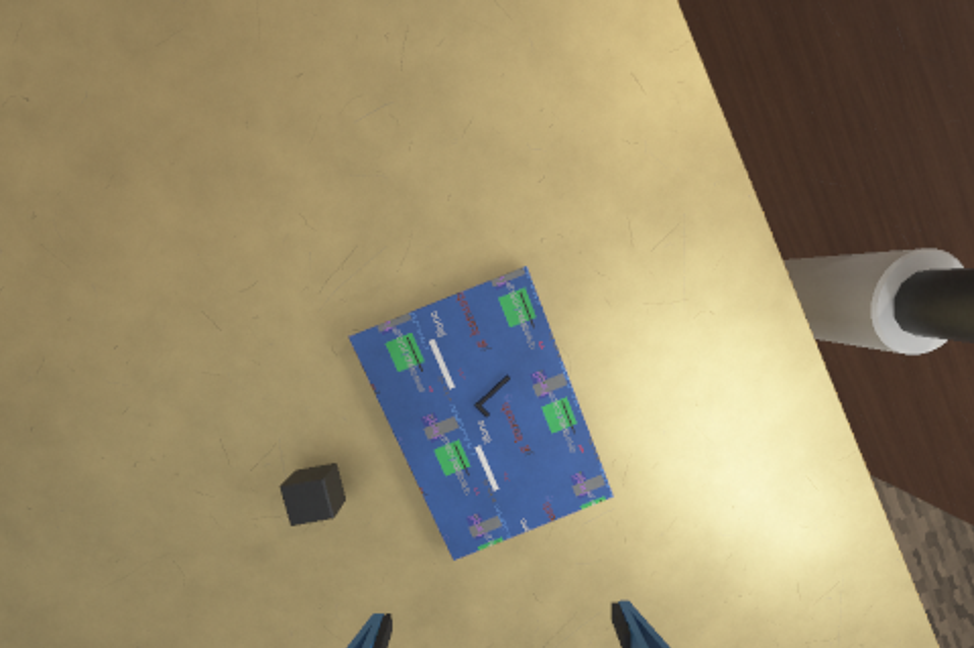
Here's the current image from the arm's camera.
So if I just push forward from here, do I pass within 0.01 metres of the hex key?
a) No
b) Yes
a
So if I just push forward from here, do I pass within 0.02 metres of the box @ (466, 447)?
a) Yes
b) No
b
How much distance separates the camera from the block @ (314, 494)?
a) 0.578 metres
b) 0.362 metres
b
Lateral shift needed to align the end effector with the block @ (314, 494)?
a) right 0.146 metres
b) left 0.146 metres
b
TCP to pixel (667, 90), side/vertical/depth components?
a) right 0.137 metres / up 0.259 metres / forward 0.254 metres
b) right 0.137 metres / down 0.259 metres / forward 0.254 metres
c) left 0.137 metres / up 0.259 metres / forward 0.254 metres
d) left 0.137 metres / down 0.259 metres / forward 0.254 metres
a
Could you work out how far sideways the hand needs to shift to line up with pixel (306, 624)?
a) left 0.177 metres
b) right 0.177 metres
a
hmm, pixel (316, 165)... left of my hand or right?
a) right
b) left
b
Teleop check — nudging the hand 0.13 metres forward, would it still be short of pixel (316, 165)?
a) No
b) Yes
b
